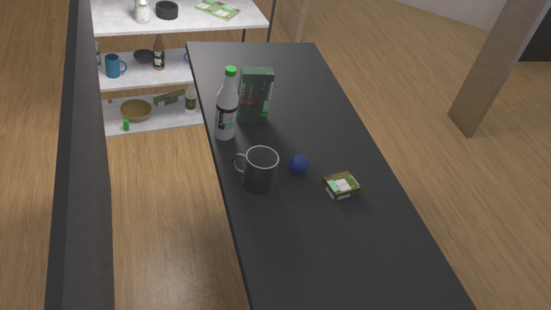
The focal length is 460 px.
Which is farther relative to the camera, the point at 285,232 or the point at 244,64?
the point at 244,64

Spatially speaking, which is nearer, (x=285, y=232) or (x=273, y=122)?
(x=285, y=232)

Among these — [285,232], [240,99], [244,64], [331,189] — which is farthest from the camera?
[244,64]

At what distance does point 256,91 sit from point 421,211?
1386 millimetres

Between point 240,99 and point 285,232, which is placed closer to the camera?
point 285,232

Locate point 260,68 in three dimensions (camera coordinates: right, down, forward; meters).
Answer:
(-0.044, -0.253, 1.354)

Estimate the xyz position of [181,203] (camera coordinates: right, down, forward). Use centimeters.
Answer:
(-44.2, 22.9, 216.5)

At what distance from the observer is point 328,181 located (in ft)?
4.188

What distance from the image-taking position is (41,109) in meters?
2.476

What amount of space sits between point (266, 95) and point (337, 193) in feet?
1.219

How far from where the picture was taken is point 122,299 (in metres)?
1.777

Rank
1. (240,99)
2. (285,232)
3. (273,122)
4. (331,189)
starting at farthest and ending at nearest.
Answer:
(273,122), (240,99), (331,189), (285,232)

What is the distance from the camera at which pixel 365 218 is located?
48.65 inches

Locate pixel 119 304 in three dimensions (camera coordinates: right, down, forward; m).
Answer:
(-0.594, 0.571, 1.761)

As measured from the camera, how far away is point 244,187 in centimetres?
123.9

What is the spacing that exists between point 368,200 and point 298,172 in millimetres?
208

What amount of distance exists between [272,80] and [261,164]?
0.260 meters

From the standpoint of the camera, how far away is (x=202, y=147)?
2468 mm

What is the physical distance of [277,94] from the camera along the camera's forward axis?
1.584 meters

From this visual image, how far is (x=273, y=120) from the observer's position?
147.7cm

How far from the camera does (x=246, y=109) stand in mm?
1412

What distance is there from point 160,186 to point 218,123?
1.000 m

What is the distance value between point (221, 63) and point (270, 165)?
0.578m
